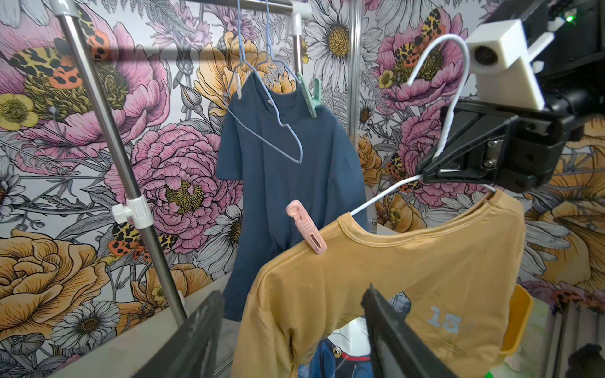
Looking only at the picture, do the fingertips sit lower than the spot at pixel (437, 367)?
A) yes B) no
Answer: B
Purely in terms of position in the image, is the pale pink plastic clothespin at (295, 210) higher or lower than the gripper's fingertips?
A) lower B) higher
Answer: B
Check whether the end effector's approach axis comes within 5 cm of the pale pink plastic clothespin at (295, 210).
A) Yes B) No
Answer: A
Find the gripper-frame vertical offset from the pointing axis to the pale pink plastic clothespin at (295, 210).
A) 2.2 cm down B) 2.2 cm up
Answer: A
